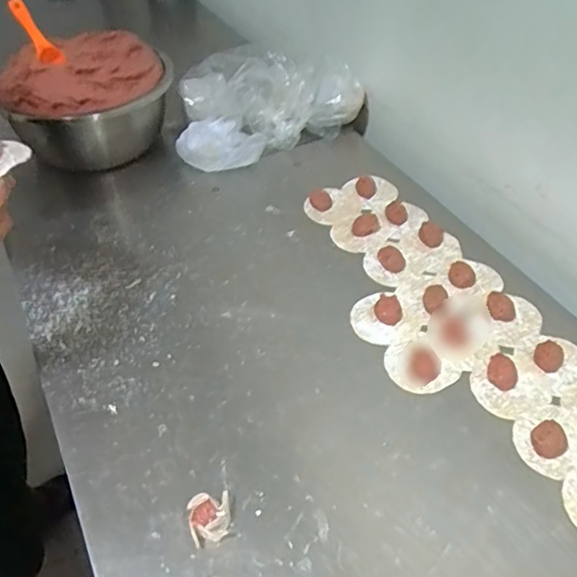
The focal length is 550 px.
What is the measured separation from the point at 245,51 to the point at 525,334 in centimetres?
57.5

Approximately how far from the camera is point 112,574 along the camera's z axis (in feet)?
1.599

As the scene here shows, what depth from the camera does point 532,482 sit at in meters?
0.540

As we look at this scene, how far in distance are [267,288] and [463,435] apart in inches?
11.77

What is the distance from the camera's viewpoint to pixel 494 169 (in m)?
0.780

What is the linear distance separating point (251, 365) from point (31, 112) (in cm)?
53.0

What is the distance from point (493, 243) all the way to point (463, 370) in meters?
0.254

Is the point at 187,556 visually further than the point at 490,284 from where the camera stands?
No

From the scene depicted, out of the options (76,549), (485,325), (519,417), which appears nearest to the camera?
(519,417)

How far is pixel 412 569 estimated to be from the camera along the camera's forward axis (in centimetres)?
48.4

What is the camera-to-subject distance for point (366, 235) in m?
0.780

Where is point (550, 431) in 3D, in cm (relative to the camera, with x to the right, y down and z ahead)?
(26.5, 14.5, 56.0)

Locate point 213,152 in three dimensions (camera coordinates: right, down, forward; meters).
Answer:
(-0.119, -0.215, 0.874)

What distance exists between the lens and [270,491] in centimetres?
53.7

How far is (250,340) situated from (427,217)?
12.81 inches

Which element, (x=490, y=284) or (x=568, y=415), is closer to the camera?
(x=568, y=415)

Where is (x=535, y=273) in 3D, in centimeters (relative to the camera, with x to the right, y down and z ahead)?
(33.5, -2.1, 75.0)

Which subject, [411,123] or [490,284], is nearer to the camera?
[490,284]

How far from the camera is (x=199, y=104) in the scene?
34.72 inches

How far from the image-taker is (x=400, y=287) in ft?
2.353

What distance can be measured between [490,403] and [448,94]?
550 millimetres

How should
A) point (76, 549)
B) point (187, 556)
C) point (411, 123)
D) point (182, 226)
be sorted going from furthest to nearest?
1. point (76, 549)
2. point (411, 123)
3. point (182, 226)
4. point (187, 556)

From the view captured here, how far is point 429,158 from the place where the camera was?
96.0 cm
